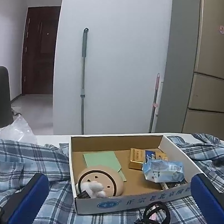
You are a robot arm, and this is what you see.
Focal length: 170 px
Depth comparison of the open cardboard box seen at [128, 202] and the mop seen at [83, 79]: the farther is the mop.
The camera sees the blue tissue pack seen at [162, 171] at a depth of 28.5cm.
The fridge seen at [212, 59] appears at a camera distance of 97.8cm.
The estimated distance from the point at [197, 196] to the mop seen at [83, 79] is 134.6cm.
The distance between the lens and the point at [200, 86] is 103.2cm.
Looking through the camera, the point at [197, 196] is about 9.0cm away.
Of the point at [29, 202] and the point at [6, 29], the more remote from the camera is the point at [6, 29].
